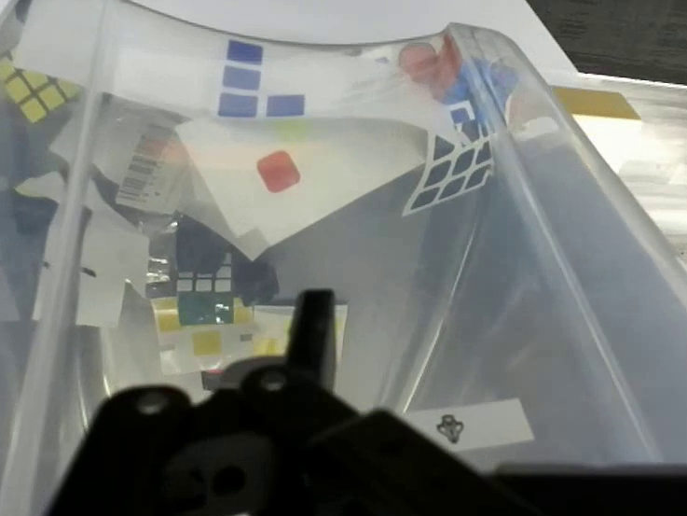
Q1. dist the spot at pixel (178,486) to the spot at pixel (382,414), in feet?
A1. As the crow flies, the spot at pixel (178,486) to the spot at pixel (382,414) is 0.1 feet.

Q2. How much farther away does the spot at pixel (585,44) sit than the spot at pixel (549,42), in feet?
A2. The extra depth of the spot at pixel (585,44) over the spot at pixel (549,42) is 2.9 feet.

Q3. I want to know how far the spot at pixel (382,414) is from the camera. Give it in feet.
A3. In camera coordinates, the spot at pixel (382,414) has a depth of 0.3 feet.

